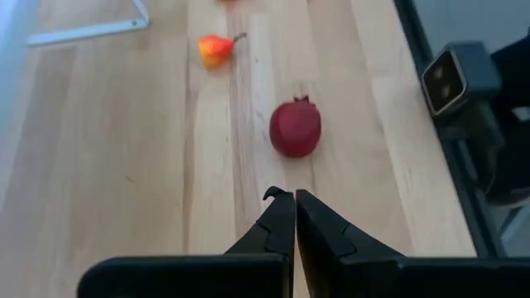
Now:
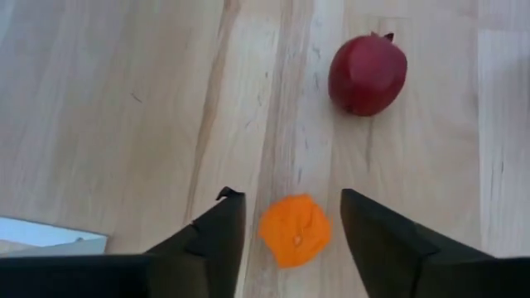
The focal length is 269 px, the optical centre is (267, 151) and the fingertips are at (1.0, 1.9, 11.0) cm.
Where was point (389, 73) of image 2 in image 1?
[308, 127]
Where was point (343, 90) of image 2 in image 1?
[280, 143]
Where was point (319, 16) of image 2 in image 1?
[257, 90]
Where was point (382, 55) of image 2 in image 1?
[300, 115]
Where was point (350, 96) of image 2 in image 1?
[285, 147]
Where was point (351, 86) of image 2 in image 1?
[284, 140]
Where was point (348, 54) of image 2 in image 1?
[277, 118]
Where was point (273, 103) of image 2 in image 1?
[235, 159]
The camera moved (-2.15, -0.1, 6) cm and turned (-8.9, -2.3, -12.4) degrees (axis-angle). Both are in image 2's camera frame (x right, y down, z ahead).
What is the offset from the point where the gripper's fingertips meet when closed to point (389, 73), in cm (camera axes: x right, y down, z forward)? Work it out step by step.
Match in image 1: (308, 127)
Lens distortion: small
Corrected for the turn = (308, 127) rotated by (8.9, 2.3, 12.4) degrees = (329, 95)
Parallax in x = 329 - 389 = -60 px
Pixels from centre = 329 - 267 = 62 px
Depth = (focal length × move right - pixels from centre × move ahead) / parallax = (269 × (-2.15) - 62 × 6) / (-60) = (-578.35 - 372) / (-60) = -950.35 / (-60) = 15.8 cm
Right of the camera = (x - centre x) × depth / focal length = (389 - 267) × 15.8 / 269 = 7.2 cm
Down from the camera = (y - centre y) × depth / focal length = (73 - 151) × 15.8 / 269 = -4.6 cm
Offset = (right, down, depth) - fingertips = (7.2, -4.6, 15.8) - (1.0, 1.9, 11.0) = (6.2, -6.5, 4.8) cm
Between the fingers? no
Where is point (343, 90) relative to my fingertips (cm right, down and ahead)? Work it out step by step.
Match in image 1: (280, 143)
Lens distortion: small
Corrected for the turn = (280, 143) rotated by (8.9, 2.3, 12.4) degrees = (297, 105)
Parallax in x = 297 - 343 = -46 px
Pixels from centre = 297 - 267 = 30 px
Depth = (focal length × move right - pixels from centre × move ahead) / parallax = (269 × (-2.15) - 30 × 6) / (-46) = (-578.35 - 180) / (-46) = -758.35 / (-46) = 16.5 cm
Right of the camera = (x - centre x) × depth / focal length = (343 - 267) × 16.5 / 269 = 4.7 cm
Down from the camera = (y - centre y) × depth / focal length = (90 - 151) × 16.5 / 269 = -3.7 cm
Offset = (right, down, depth) - fingertips = (4.7, -3.7, 16.5) - (1.0, 1.9, 11.0) = (3.7, -5.6, 5.5) cm
Between the fingers? no
